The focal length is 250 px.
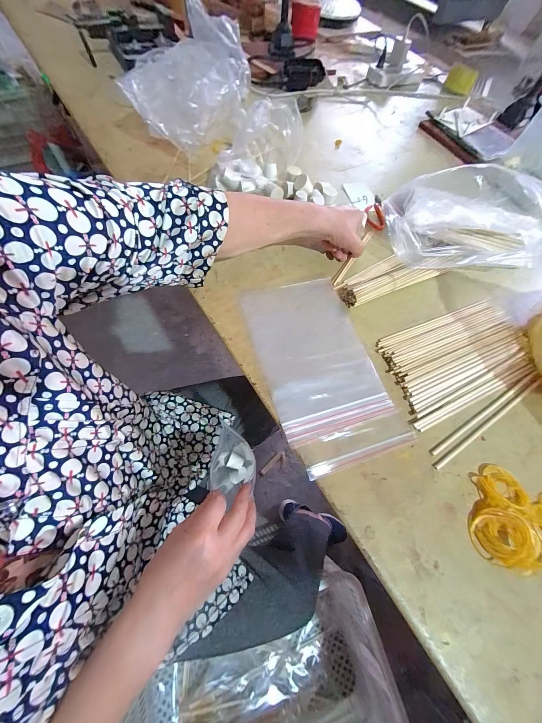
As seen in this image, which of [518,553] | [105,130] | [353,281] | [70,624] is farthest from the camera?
[105,130]

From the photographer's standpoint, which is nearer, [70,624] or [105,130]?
[70,624]

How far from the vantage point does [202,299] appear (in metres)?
0.392

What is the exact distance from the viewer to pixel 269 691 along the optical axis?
66.8 centimetres

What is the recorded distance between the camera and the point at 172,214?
10.89 inches

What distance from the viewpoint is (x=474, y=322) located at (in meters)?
0.410

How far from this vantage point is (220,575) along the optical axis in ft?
0.823

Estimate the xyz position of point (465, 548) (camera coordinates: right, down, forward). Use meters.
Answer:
(0.222, 0.214, 0.281)

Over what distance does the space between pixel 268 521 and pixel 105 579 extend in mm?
772

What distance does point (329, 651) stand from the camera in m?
0.745

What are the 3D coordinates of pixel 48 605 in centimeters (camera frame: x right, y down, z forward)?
(-17.7, 19.4, 19.6)

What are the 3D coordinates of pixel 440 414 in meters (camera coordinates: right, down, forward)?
(0.237, 0.074, 0.344)

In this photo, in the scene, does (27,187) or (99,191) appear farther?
(99,191)

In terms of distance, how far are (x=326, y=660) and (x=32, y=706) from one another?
0.932 meters

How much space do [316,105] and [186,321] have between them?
938 mm

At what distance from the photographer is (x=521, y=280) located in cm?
46.9

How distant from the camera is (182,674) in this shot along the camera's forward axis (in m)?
0.689

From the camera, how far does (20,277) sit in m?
0.192

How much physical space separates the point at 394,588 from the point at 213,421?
36.9 cm

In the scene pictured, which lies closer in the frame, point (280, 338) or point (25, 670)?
point (25, 670)

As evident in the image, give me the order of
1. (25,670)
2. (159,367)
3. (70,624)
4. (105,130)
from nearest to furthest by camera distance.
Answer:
(25,670)
(70,624)
(105,130)
(159,367)

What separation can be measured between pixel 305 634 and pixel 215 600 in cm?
60.2

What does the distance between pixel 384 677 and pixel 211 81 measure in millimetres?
1250
